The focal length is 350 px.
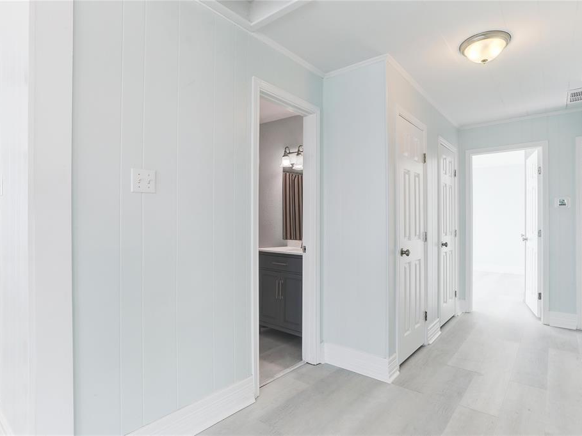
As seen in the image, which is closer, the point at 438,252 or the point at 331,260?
the point at 331,260

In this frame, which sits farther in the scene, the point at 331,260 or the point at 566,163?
the point at 566,163

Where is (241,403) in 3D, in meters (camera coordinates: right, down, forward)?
(-0.31, 1.14, 2.12)

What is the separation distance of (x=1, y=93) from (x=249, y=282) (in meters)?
1.60

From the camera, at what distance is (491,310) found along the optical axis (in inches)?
176

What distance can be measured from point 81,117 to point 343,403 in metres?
2.15

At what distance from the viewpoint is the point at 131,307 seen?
5.25 feet

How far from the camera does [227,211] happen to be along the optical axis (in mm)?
2068

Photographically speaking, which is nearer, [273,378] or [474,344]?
[273,378]

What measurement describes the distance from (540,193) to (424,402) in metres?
3.06

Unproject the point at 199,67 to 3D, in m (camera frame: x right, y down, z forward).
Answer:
(-0.50, -0.83, 1.91)

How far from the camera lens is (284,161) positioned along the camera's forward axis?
4028 millimetres

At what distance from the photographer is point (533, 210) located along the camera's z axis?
4233 mm

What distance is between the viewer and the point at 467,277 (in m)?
4.46

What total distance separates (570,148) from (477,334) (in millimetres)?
2305

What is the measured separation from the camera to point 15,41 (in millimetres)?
1467

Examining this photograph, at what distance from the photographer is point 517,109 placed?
12.5ft

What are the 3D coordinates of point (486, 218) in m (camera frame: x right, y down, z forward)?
(4.55, 0.01, 7.99)

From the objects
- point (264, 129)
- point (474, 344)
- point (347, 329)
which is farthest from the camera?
point (264, 129)

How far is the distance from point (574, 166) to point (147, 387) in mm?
4554

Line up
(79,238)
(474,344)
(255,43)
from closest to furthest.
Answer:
1. (79,238)
2. (255,43)
3. (474,344)

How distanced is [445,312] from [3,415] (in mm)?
3848

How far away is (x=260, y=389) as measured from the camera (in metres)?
2.38
